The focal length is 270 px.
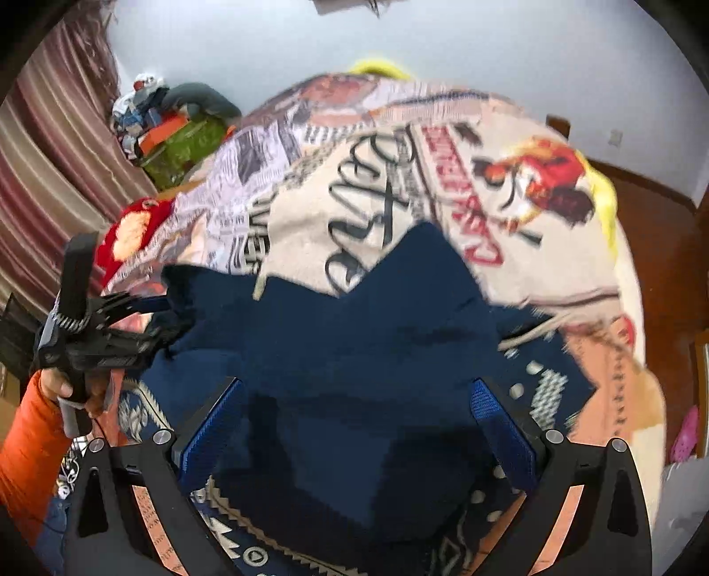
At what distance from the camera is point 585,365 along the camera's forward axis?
0.415 feet

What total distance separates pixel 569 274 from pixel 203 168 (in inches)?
44.78

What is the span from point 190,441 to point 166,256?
1.525 feet

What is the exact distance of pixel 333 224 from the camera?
0.264 m

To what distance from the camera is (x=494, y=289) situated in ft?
0.639

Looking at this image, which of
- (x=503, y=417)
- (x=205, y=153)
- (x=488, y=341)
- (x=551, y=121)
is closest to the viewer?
(x=503, y=417)

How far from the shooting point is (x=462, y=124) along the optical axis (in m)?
0.318

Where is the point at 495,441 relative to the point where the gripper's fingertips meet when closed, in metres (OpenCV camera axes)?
(0.048, 0.015, -0.050)

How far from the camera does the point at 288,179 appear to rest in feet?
1.066

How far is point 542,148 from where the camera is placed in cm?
26.0

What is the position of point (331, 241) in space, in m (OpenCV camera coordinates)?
(-0.025, -0.057, 0.267)

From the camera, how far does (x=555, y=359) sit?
0.126 metres

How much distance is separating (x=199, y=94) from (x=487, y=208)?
163.2 centimetres

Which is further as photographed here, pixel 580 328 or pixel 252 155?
pixel 252 155

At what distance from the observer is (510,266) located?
0.670 feet

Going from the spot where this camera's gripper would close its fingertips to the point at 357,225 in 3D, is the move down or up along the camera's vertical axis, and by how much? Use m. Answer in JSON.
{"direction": "up", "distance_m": 0.107}

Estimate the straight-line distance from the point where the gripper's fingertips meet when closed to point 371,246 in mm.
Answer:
147

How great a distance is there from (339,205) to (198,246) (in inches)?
10.87

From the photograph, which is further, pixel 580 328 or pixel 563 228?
pixel 563 228

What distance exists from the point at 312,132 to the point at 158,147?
1.260 m

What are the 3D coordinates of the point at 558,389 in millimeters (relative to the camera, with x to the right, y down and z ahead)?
(112, 51, 115)

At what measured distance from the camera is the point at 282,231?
11.49 inches

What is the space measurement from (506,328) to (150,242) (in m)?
0.644

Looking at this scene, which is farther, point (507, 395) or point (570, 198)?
point (570, 198)

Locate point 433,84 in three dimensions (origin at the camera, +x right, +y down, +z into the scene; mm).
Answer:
(157, -444, 418)

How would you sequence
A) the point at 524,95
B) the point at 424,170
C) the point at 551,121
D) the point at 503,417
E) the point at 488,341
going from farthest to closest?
1. the point at 524,95
2. the point at 551,121
3. the point at 424,170
4. the point at 488,341
5. the point at 503,417

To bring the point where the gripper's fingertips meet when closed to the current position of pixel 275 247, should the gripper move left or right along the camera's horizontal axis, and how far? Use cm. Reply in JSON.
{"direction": "left", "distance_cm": 9.5}
